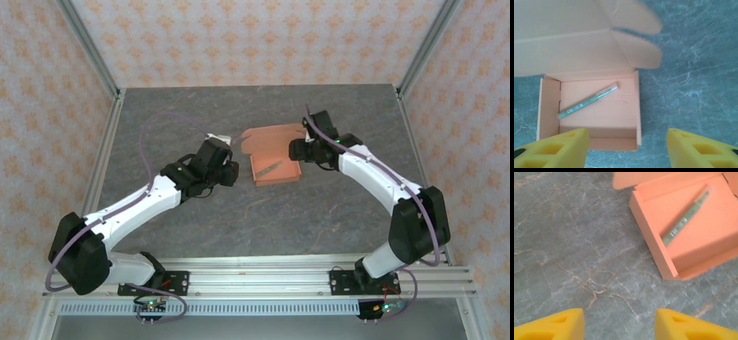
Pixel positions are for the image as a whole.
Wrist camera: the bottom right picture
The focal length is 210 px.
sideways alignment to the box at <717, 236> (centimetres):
12.5 right
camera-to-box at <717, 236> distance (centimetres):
27.3
